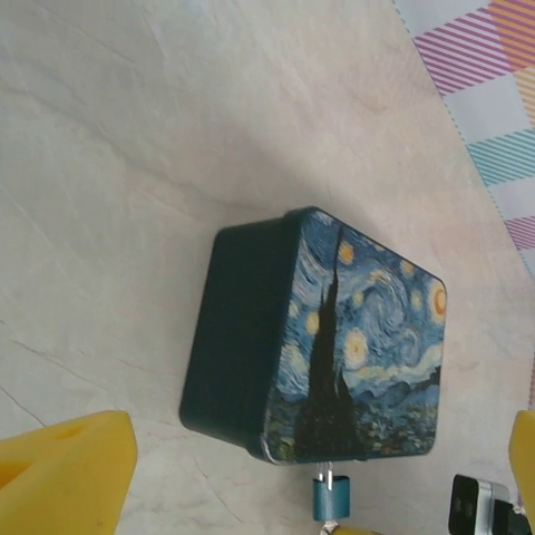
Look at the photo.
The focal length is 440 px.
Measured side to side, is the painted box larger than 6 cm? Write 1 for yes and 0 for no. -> 1
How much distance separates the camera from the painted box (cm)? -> Roughly 22.5 cm.
